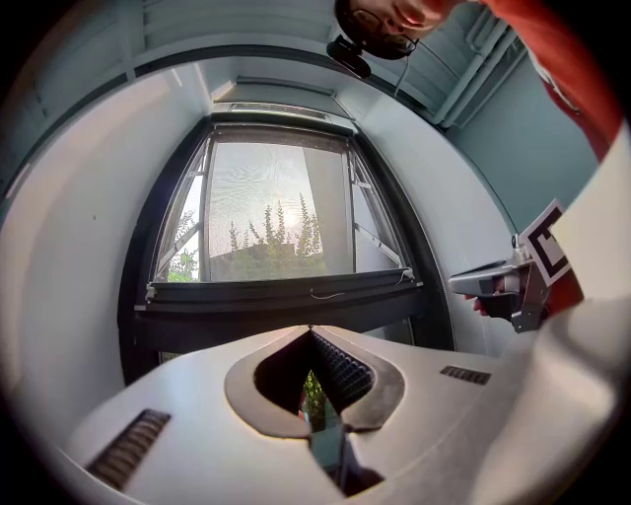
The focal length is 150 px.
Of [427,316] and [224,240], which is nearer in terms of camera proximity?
[427,316]

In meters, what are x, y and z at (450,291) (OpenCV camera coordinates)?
(0.392, 0.115, 0.339)

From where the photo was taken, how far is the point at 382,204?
49.9 cm

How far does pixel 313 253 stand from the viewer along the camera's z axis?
0.683 m

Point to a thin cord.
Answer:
(326, 297)

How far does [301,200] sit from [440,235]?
0.560 meters

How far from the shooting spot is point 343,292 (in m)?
0.309

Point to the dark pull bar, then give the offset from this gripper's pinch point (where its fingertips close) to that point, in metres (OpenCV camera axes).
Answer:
[280,289], offset (-0.073, 0.019, 0.169)

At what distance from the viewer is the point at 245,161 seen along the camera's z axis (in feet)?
1.918

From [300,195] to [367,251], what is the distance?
15.47 inches

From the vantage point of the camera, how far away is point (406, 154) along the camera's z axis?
452 mm

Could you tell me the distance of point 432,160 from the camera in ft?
1.208

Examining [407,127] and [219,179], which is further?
[219,179]

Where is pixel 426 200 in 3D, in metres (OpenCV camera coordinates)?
(0.366, -0.168, 0.410)

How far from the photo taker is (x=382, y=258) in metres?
0.559

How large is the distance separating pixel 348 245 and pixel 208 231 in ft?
2.089

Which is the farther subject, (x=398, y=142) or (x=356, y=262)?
(x=356, y=262)

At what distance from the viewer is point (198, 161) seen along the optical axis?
1.456ft

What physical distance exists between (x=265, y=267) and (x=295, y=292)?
37.6 centimetres

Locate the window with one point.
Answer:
[276,217]
